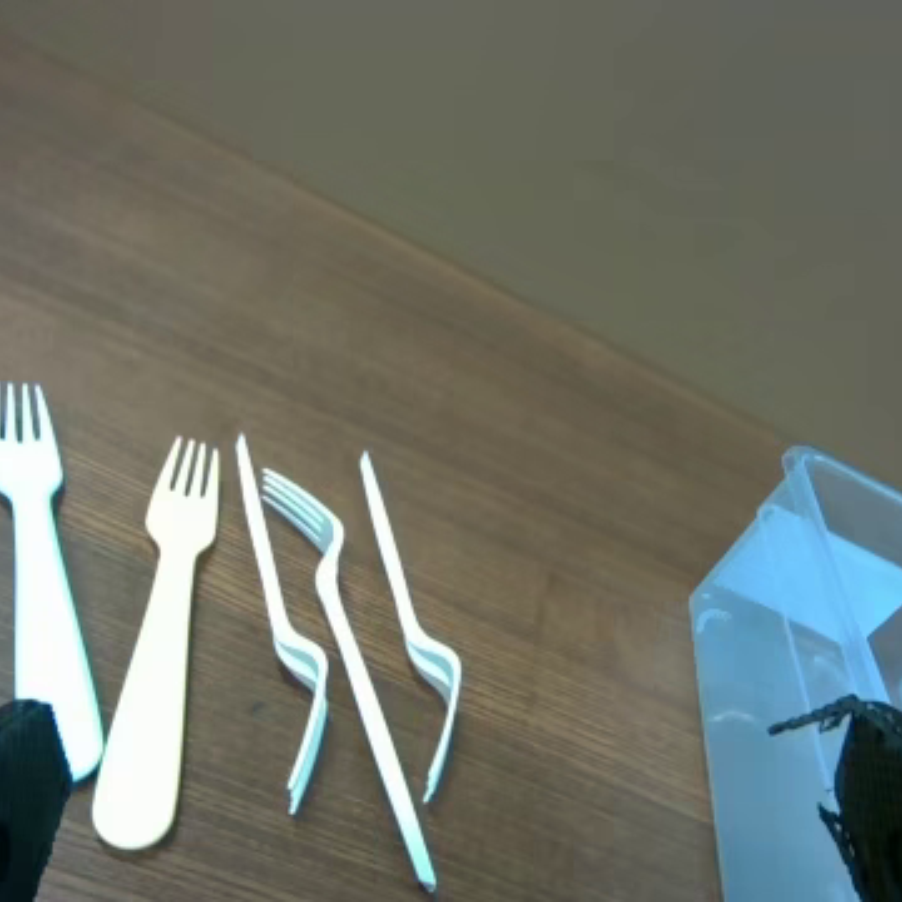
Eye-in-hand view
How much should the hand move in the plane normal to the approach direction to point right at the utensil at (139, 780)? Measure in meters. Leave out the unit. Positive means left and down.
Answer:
[0.091, 0.115]
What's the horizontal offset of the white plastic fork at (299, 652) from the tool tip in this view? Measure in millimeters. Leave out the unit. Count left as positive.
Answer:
55
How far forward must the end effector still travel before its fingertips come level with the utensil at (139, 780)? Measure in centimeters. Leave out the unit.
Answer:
9.7
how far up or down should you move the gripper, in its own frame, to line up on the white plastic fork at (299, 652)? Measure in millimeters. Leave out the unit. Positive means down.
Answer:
118
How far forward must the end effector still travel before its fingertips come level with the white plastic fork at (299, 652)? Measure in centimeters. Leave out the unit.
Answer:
15.7
